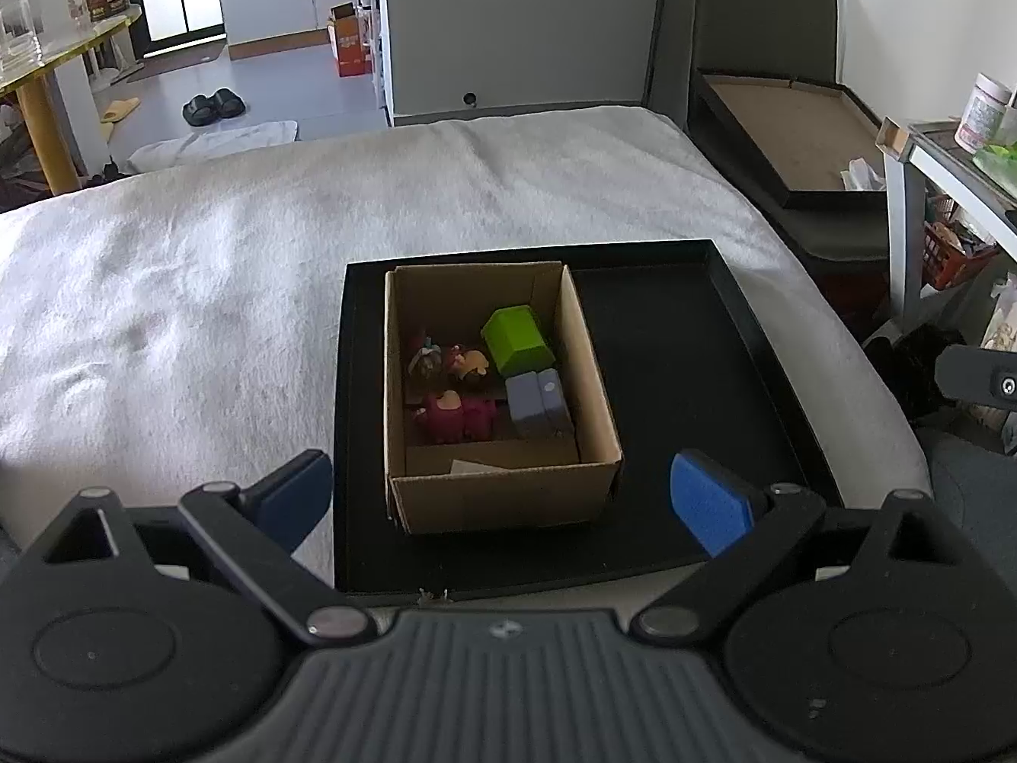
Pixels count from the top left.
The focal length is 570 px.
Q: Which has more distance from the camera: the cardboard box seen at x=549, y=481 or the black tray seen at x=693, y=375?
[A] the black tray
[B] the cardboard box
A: [A] the black tray
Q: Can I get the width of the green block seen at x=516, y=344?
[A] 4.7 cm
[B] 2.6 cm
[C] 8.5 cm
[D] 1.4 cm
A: [A] 4.7 cm
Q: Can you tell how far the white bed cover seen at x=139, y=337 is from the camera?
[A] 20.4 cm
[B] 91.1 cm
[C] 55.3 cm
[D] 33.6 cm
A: [C] 55.3 cm
